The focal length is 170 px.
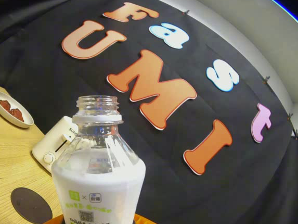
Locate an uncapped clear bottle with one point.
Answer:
[98, 185]

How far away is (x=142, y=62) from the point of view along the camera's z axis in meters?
0.764

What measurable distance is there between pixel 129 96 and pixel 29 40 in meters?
0.650

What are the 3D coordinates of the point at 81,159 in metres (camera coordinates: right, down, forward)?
(-0.034, 0.027, 0.079)

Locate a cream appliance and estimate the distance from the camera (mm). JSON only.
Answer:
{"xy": [54, 144], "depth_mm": 358}

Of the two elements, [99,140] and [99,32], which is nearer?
[99,140]

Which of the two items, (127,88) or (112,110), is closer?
(112,110)

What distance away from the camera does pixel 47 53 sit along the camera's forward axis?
688 millimetres

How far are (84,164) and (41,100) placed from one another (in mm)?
701

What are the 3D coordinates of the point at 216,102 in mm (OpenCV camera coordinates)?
(338, -65, 803)

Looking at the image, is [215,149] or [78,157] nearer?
[78,157]

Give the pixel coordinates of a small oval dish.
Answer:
(12, 110)

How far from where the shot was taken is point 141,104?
70.4 cm

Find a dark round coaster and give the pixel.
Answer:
(31, 205)

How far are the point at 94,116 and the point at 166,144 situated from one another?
62.6cm

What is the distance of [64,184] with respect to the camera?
0.071m

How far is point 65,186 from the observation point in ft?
0.234

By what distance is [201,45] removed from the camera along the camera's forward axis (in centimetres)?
90.8

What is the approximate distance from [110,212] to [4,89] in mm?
848

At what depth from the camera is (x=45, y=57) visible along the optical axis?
678 millimetres

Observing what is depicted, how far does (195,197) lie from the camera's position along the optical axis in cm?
66.6
